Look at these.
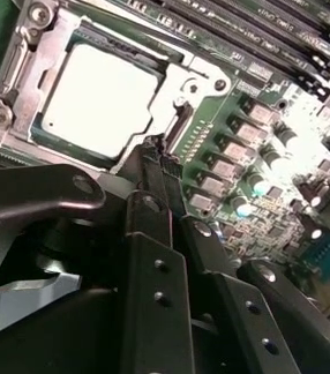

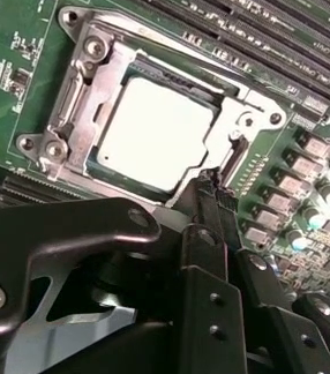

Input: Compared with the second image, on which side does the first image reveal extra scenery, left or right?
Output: right
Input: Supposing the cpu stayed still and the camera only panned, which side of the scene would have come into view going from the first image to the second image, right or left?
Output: left
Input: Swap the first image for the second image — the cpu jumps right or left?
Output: right
